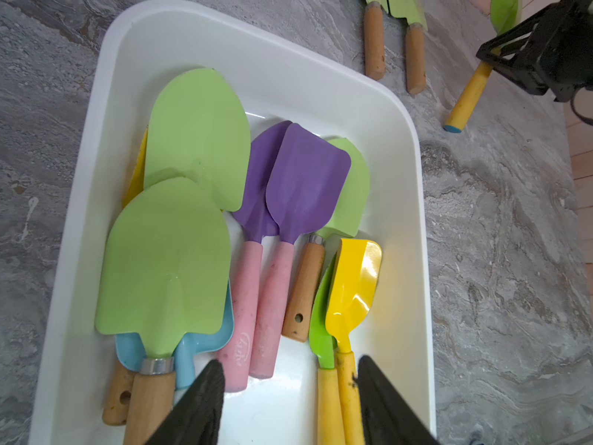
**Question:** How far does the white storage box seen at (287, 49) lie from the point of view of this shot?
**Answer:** ~187 mm

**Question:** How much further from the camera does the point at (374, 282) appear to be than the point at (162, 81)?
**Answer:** ~74 mm

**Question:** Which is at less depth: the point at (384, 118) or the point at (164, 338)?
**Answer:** the point at (164, 338)

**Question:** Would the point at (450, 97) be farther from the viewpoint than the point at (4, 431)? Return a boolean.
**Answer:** true

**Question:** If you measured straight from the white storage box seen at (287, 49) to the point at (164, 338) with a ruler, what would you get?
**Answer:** ~202 mm

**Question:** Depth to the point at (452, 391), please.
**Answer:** ~310 mm

